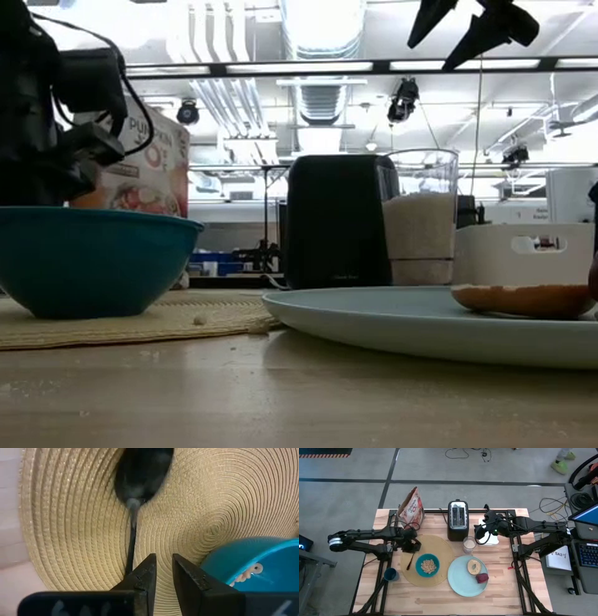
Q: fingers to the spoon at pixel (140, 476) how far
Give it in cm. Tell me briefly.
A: 6.7 cm, roughly.
